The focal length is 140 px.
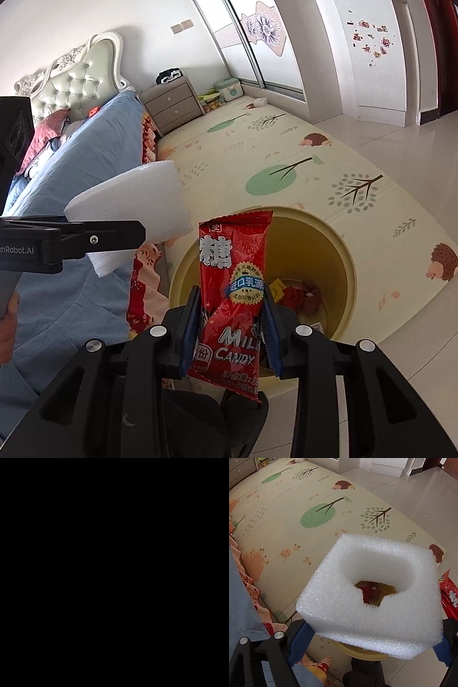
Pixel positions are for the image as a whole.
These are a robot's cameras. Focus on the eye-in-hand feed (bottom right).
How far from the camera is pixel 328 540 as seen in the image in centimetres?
66.8

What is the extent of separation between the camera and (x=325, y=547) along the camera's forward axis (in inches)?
25.79

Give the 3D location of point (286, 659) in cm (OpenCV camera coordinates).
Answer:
(-3.3, 4.5, 6.0)

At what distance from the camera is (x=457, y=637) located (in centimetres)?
5.4

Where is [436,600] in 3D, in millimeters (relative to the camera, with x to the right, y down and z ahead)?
(52, 17, 66)

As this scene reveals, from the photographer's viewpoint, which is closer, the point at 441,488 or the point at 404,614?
the point at 404,614

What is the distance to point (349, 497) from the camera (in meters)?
0.794

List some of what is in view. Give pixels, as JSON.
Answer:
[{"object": "white foam block", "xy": [369, 590]}]

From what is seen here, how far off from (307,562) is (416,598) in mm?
594

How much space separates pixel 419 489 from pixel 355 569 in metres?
1.244

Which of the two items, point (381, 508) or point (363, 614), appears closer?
point (363, 614)

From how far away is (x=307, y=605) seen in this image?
7.6cm

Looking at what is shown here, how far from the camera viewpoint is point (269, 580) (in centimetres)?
58.7

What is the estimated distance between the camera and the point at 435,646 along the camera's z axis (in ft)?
0.210

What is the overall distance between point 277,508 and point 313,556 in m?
0.457

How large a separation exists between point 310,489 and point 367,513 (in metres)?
0.442

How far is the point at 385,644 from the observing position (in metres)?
0.063

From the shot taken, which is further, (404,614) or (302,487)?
(302,487)
